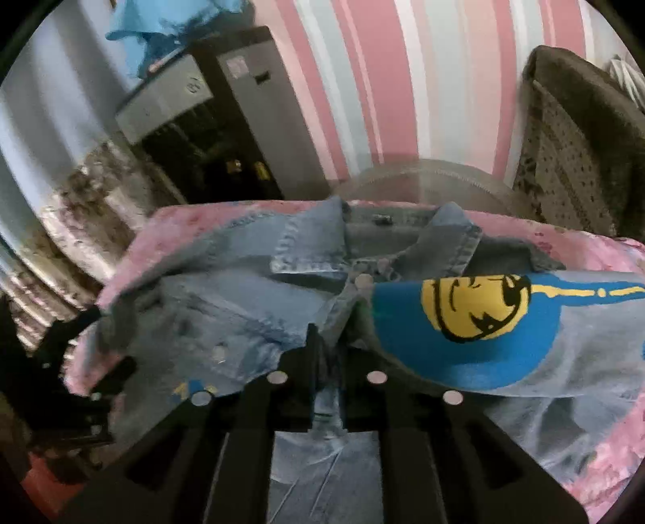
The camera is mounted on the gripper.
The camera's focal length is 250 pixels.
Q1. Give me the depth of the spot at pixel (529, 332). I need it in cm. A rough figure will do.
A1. about 8 cm

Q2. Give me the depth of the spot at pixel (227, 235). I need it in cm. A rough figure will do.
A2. about 29 cm

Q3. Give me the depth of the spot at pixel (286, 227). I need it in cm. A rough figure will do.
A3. about 25 cm

